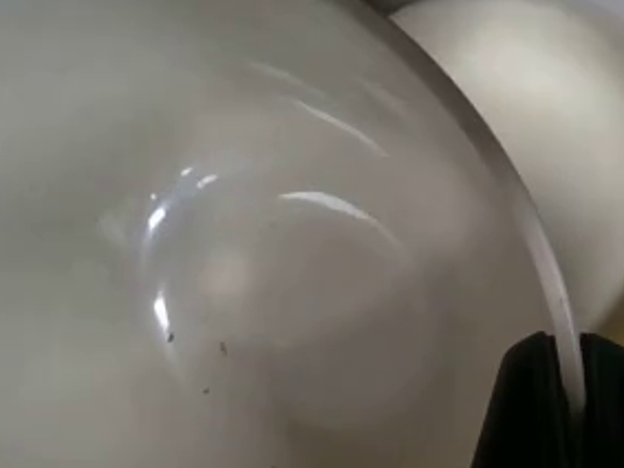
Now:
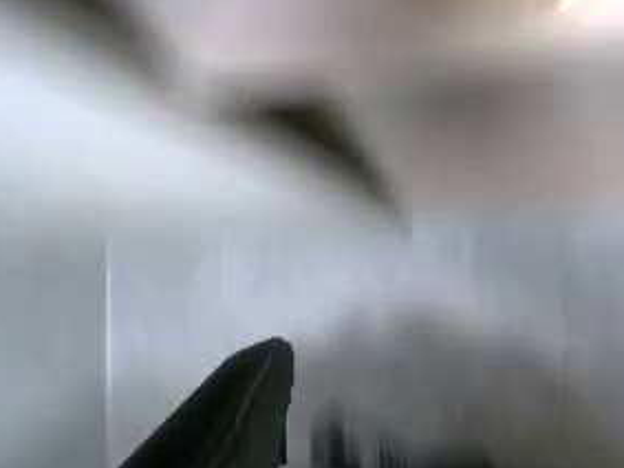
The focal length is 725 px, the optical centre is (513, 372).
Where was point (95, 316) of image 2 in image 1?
out of view
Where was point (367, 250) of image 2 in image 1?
out of view
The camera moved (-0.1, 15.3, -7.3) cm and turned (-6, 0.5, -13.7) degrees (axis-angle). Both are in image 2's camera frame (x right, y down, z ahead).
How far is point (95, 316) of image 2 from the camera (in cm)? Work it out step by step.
Same point in image 1: out of view, so can't triangulate
Estimated depth: about 85.5 cm
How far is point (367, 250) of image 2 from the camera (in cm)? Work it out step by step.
Same point in image 1: out of view, so can't triangulate
Estimated depth: about 78.8 cm
